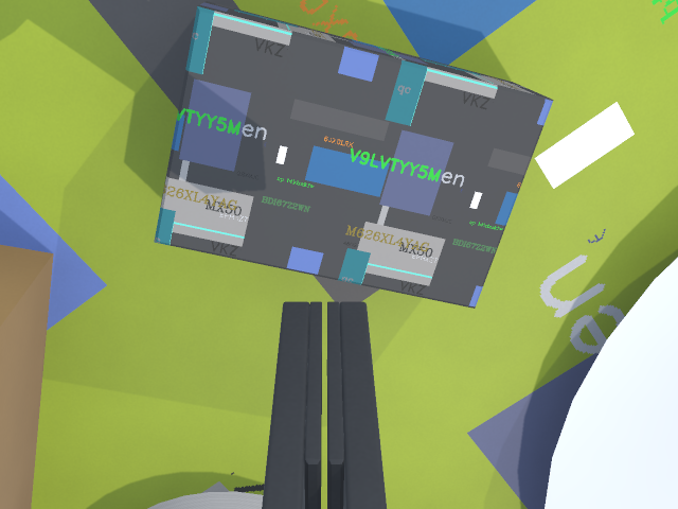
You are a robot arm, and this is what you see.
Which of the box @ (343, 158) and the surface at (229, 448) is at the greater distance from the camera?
My answer is the surface at (229, 448).
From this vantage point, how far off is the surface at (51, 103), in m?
The surface at (51, 103) sits about 0.185 m away.
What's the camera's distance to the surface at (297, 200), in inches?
Its depth is about 6.7 in.
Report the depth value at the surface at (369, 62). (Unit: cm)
It's roughly 16.0 cm from the lens.
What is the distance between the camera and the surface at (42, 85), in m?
Depth: 0.183 m.
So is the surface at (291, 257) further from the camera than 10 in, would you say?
no
